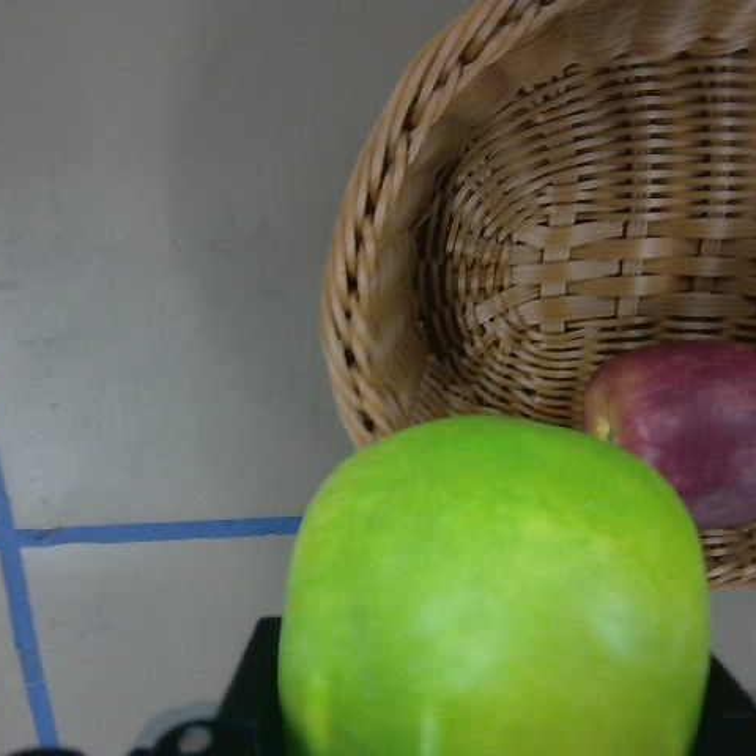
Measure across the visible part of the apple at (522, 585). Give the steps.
Real size ≈ 7.2 cm
Endpoints: (287, 585), (706, 585)
Size in the image = 706 − 287 = 419 px
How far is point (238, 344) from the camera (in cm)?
31.7
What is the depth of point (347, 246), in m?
0.240
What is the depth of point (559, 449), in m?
0.124
